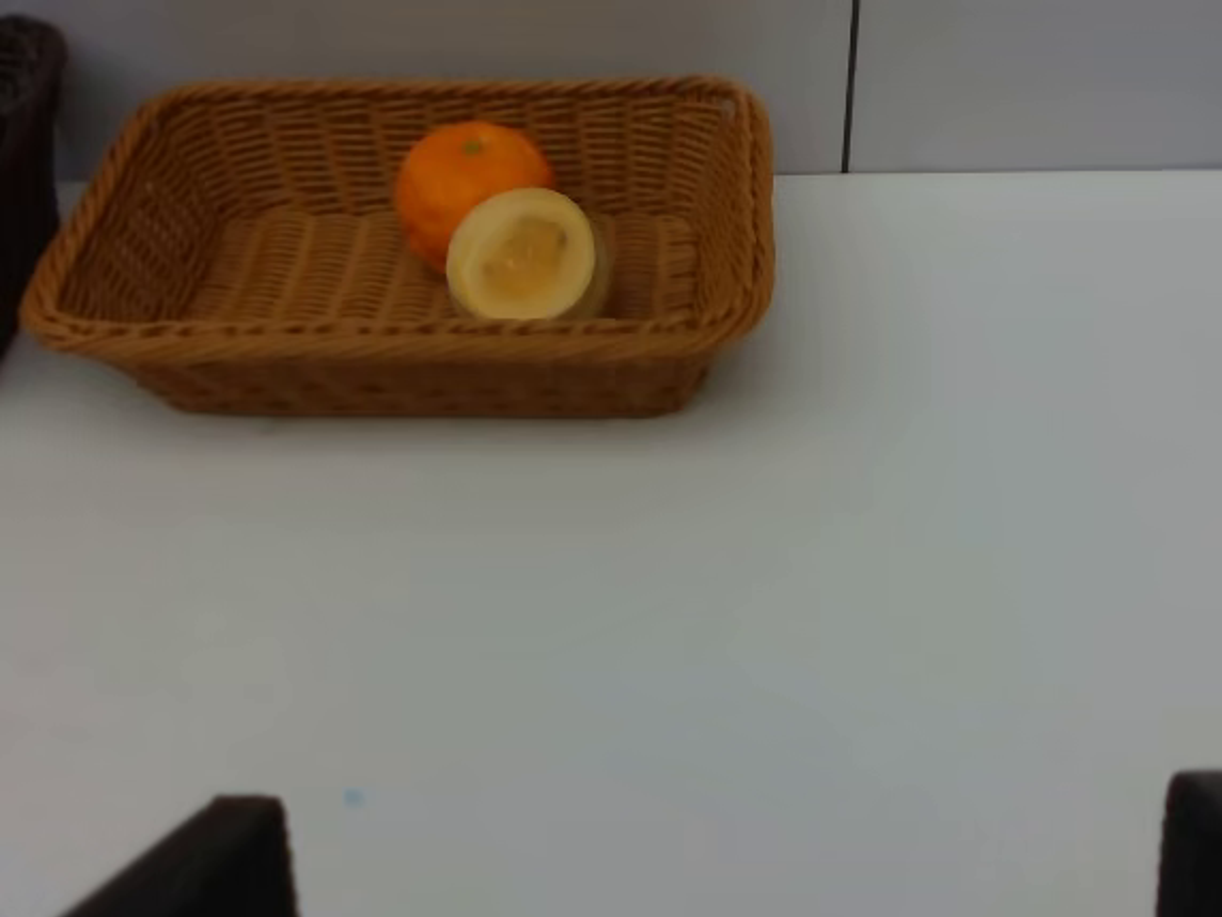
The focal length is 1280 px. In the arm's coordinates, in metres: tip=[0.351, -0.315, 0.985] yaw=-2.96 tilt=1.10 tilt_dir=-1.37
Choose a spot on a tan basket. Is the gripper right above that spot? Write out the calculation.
Tan basket: pixel (406, 353)
Where the gripper would land: below the picture
Gap right in the picture ≈ -0.114 m
Gap up in the picture ≈ 0.300 m
Picture right, in the arm's axes = (cos(yaw), sin(yaw)) = (cos(-2.96), sin(-2.96)) = (-0.984, -0.181)
Picture up, in the arm's axes = (-sin(yaw), cos(yaw)) = (0.181, -0.984)
Move = gap right × picture right + gap up × picture up = -0.114 × (-0.984, -0.181) + 0.300 × (0.181, -0.984) = (0.166, -0.275) m
New position = tip + move = (0.351, -0.315) + (0.166, -0.275) = (0.517, -0.590) m
Distance to move = √(0.166² + (-0.275)²) = 0.321 m
Lined up (within 0.02 m)? 0.321 ≥ 0.02, so no
